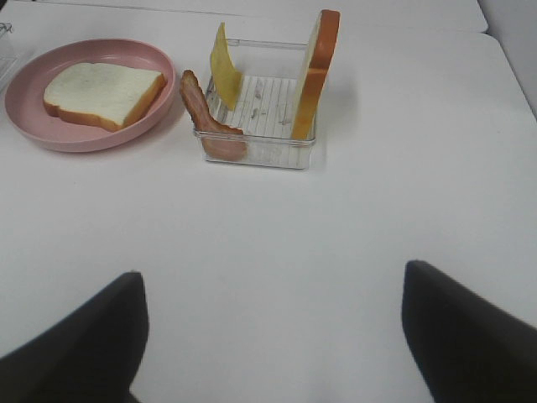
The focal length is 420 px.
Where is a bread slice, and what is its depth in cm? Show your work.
Location: (105, 96)
Opposite edges: (46, 87), (150, 103)
Size in pixels = √((150 - 46)² + (103 - 87)²) = 105 px
Actual size ≈ 12.6 cm
Distance = focal length × actual size / size in pixels = 420 × 12.6 / 105 = 50.4 cm
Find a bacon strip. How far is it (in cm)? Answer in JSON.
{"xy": [228, 150], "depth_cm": 46.3}
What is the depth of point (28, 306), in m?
0.370
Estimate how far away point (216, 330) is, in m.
0.357
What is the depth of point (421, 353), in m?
0.108
